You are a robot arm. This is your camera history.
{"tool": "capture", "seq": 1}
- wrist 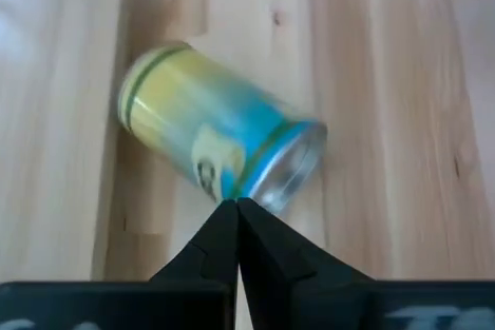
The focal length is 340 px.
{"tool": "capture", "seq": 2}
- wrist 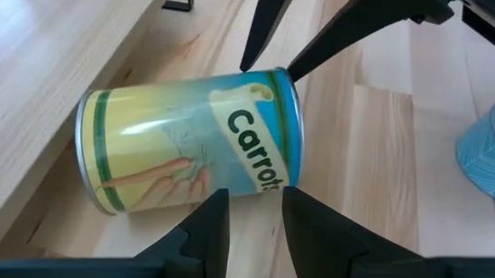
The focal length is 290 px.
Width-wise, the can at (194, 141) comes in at 6 centimeters.
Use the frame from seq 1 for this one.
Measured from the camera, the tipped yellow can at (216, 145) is 17 centimeters away.
